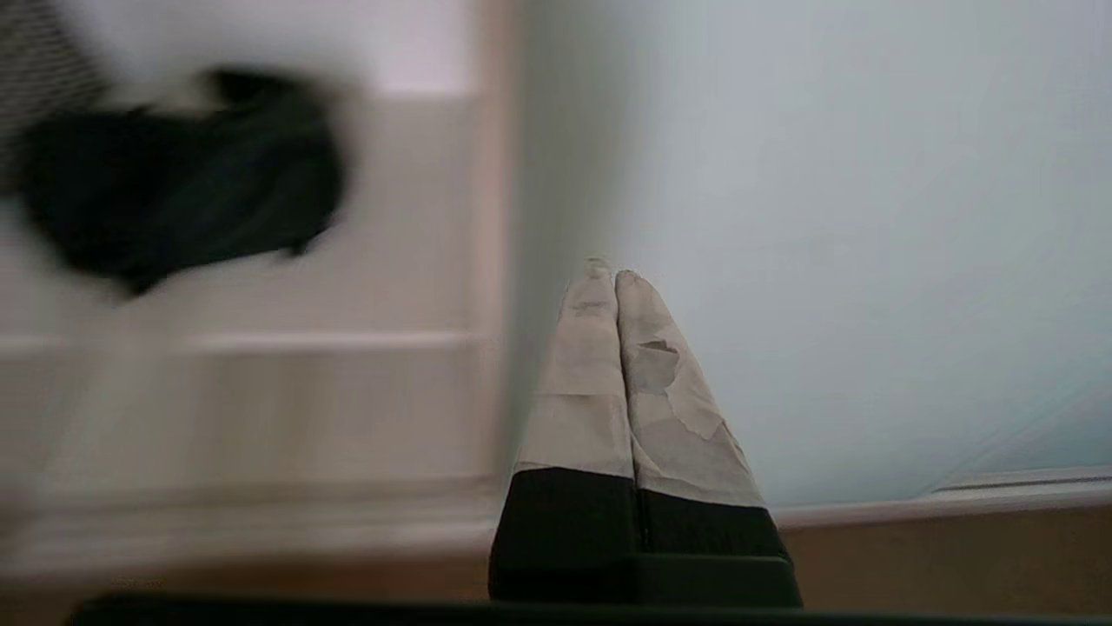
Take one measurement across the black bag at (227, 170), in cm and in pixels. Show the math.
True span ≈ 32.6 cm
Edge pixels: (37, 227), (333, 139)
Span in the image = √((333 − 37)² + (227 − 139)²) = 309 px
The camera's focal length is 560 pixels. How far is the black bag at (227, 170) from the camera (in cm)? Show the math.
Distance from the camera = focal length × true span / span in the image = 560 × 32.6 / 309 = 59.1 cm
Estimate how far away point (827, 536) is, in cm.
109.5
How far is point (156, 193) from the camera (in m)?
0.607
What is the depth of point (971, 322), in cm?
80.2
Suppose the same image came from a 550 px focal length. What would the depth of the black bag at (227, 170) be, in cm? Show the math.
Distance from the camera = focal length × true span / span in the image = 550 × 32.6 / 309 = 58.0 cm
